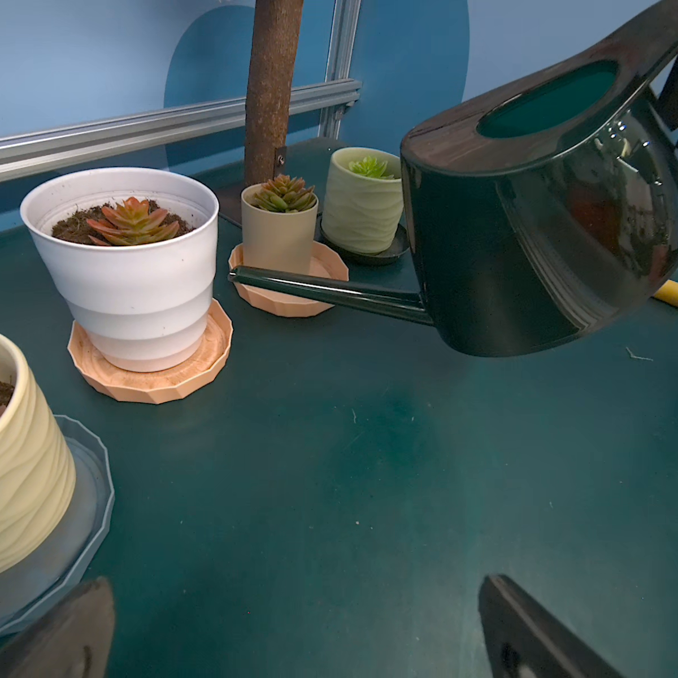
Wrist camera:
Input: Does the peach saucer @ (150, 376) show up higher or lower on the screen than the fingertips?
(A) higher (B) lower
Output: (A)
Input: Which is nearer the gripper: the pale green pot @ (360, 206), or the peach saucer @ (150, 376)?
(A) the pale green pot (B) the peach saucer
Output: (B)
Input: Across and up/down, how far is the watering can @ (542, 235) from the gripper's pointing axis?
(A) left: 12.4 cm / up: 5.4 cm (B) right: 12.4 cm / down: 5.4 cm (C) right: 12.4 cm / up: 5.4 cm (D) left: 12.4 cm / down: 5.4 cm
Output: (C)
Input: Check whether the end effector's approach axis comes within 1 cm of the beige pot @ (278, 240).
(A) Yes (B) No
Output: (B)
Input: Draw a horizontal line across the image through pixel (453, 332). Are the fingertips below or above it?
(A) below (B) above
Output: (A)
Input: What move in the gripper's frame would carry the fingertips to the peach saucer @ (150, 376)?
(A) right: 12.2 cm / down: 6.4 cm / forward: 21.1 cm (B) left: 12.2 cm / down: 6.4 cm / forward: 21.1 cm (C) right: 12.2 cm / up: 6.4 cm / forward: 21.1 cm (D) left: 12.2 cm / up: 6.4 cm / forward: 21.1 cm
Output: (B)
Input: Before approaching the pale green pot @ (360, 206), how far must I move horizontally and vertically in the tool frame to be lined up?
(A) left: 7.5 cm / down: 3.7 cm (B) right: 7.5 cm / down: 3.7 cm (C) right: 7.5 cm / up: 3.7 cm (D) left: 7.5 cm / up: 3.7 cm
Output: (C)
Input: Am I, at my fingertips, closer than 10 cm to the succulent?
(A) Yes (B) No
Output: (B)
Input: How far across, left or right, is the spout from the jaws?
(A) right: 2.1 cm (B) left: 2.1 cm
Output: (A)
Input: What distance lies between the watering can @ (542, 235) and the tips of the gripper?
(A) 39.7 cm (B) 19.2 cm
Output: (B)
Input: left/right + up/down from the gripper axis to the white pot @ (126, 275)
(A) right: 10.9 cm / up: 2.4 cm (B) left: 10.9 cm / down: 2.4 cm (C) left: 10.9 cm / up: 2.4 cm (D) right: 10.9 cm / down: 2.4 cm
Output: (C)
